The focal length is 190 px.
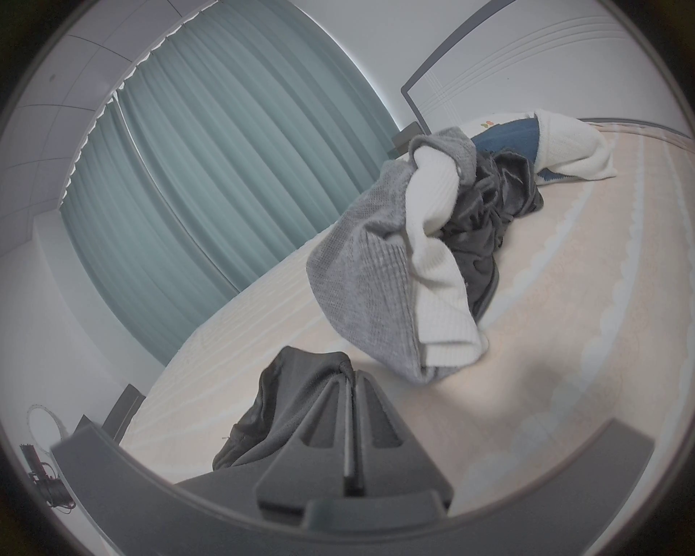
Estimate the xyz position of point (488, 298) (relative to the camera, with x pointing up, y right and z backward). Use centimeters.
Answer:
(-1.7, 11.1, -12.6)

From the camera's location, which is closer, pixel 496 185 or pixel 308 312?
pixel 496 185

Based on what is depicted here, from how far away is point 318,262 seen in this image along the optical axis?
0.707 feet

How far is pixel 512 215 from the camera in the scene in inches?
6.73

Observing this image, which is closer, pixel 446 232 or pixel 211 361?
pixel 446 232

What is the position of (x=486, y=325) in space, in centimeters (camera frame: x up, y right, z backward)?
(-3.5, 10.1, -11.6)

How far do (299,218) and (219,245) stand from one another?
2.117 ft

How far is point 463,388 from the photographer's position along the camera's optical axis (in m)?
0.094

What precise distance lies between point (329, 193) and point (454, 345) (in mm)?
1333

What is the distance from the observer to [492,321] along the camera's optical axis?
115mm

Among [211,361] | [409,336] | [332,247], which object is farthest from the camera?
[211,361]

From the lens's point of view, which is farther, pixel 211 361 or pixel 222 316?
pixel 222 316

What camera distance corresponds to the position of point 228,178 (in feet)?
3.550

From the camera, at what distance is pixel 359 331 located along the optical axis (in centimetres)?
14.9

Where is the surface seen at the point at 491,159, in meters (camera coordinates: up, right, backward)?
(0.141, 0.173, -0.166)

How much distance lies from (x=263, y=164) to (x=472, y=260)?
4.594 feet

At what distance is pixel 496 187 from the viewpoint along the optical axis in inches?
4.37

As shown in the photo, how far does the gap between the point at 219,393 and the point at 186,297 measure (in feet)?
5.314

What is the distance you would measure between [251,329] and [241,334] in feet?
0.142

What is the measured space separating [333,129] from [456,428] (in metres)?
1.522

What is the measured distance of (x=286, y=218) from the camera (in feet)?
4.145

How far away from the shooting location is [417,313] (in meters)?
0.101

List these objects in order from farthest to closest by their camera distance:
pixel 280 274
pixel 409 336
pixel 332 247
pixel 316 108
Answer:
1. pixel 316 108
2. pixel 280 274
3. pixel 332 247
4. pixel 409 336
